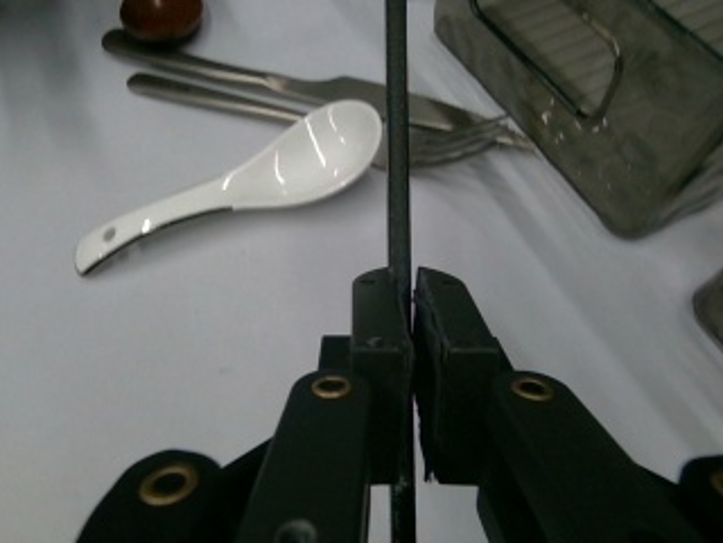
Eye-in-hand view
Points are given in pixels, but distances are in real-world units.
Next, the distance between the spot at pixel (247, 179) and the spot at pixel (638, 55).
14 centimeters.
From the camera, how far is the spot at pixel (495, 283)?
18 centimeters.
Tell me how far into the scene the spot at pixel (247, 179) sits, measured from the camera.
20 centimeters.
Range to the spot at pixel (466, 501)?
14 centimeters.
Please tell me the depth of the spot at pixel (199, 320) as seen from the camera.
18 centimeters.
